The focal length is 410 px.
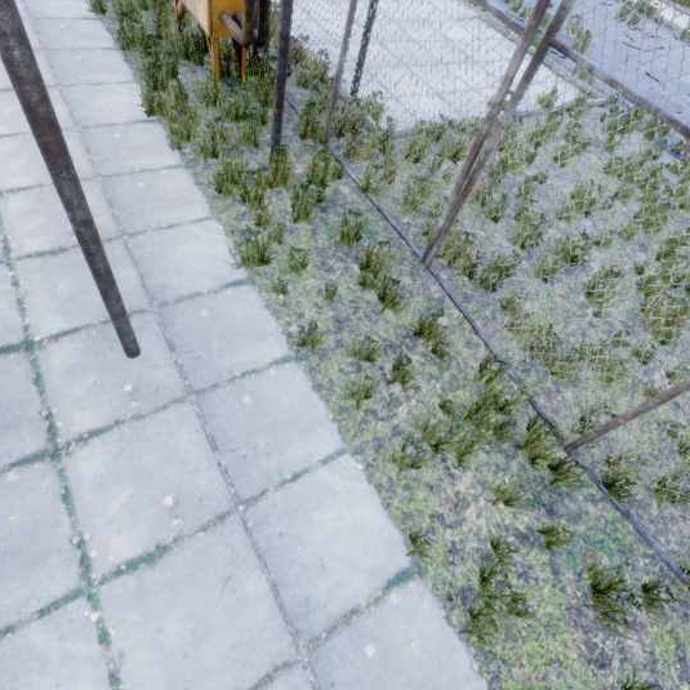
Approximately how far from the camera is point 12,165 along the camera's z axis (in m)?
4.42

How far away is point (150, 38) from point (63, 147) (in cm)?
539

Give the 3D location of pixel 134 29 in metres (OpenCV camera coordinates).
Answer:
(-3.21, -4.84, 6.07)

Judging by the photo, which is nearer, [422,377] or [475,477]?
[475,477]

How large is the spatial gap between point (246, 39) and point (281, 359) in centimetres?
400

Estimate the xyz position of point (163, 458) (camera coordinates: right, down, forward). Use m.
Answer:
(-1.39, 0.86, 3.17)

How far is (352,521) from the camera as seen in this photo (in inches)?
127

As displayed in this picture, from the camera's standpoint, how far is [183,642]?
2636mm

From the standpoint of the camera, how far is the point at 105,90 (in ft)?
18.0

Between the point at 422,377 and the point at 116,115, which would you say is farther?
the point at 116,115

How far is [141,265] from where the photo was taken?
4082 millimetres

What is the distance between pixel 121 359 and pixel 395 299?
2.63 meters

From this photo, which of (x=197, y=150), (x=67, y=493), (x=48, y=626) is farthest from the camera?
(x=197, y=150)

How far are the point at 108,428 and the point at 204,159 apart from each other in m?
3.48

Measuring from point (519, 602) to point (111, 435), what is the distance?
3253 millimetres

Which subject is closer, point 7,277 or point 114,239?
point 7,277

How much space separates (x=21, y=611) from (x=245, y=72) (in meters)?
6.73

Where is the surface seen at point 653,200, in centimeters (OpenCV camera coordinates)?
(487, -229, 650)

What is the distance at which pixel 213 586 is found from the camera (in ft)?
9.26

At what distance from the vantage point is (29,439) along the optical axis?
120 inches

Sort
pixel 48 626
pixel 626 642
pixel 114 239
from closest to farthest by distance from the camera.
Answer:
pixel 48 626
pixel 626 642
pixel 114 239

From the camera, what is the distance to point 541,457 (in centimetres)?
368

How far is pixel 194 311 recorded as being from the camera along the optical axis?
393 centimetres
